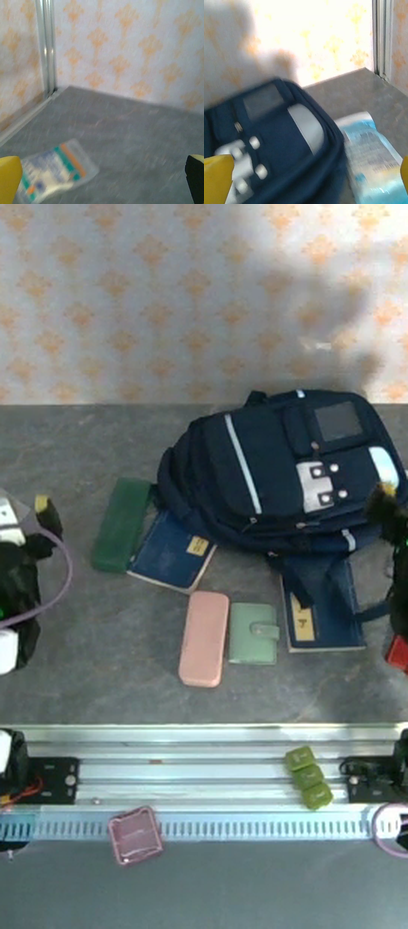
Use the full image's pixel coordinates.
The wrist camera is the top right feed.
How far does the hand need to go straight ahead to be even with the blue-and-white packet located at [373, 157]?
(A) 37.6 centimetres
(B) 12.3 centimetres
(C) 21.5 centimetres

(B)

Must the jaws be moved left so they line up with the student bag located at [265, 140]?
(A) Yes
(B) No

(A)

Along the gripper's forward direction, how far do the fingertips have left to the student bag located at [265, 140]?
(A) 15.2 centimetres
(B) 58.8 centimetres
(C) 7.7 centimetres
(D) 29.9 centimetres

(A)

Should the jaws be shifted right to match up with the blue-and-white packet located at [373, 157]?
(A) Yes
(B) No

(A)

